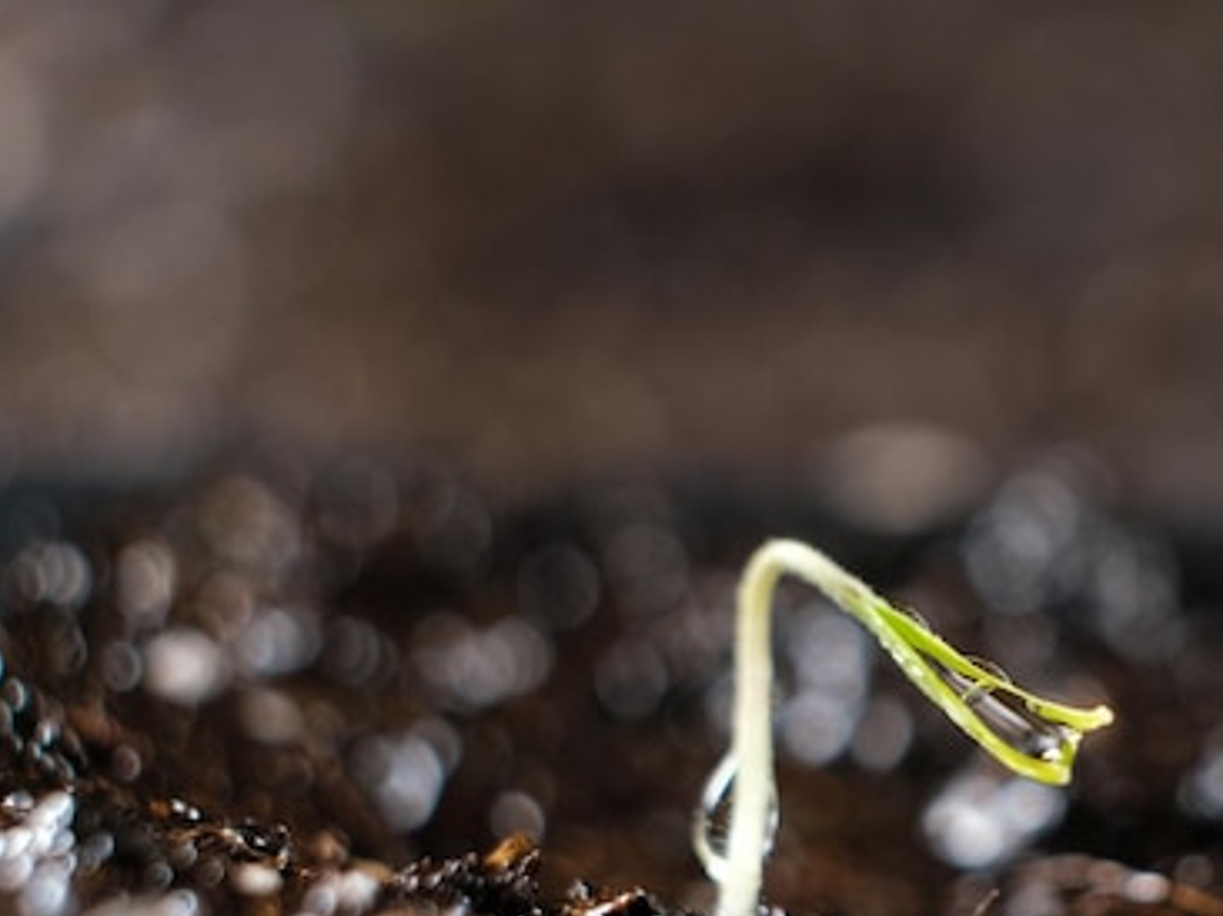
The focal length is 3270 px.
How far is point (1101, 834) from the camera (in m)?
0.14
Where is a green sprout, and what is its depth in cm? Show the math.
Pixel: (920, 663)
Edges: (703, 797), (1101, 707)
Size in the image = sqrt((1101 - 703)^2 + (797 - 707)^2) = 408 px
True size ≈ 1.4 cm
Depth = focal length * true size / size in the image = 3270 * 1.4 / 408 = 11.2 cm
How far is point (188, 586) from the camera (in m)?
0.14
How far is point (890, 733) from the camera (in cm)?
14.5
